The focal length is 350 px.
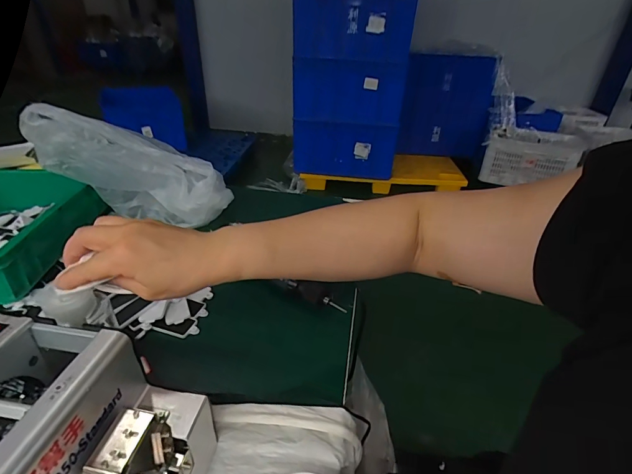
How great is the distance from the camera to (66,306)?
325 mm

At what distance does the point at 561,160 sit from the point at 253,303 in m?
2.257

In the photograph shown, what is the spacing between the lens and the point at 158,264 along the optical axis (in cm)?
30.0

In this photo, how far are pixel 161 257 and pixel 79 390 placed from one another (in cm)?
10.9

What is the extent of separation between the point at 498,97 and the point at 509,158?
24.10 inches

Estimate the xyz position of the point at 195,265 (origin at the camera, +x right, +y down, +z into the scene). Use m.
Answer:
(-0.106, 0.025, 0.311)

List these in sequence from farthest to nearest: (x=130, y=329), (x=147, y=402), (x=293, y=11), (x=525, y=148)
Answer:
(x=525, y=148)
(x=293, y=11)
(x=130, y=329)
(x=147, y=402)

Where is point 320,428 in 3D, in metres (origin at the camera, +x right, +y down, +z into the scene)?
(0.004, 0.194, 0.357)

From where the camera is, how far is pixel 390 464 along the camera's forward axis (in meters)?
0.813

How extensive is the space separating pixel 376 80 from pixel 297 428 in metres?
1.991

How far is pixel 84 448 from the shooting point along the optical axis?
24.1 centimetres

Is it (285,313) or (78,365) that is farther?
(285,313)

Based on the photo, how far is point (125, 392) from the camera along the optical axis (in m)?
0.294

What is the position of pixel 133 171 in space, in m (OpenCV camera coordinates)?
(-0.301, -0.107, 0.583)

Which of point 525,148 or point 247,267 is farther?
point 525,148

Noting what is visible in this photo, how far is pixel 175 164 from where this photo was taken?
0.601 meters

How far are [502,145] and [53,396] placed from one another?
7.925 ft

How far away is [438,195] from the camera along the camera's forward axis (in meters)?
0.348

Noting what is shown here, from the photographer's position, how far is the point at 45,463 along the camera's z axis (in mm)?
210

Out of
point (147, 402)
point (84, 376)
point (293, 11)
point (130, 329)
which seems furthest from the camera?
point (293, 11)

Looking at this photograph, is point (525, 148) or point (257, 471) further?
point (525, 148)

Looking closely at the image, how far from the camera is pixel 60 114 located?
531 millimetres

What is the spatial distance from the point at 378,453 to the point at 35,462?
2.562 feet
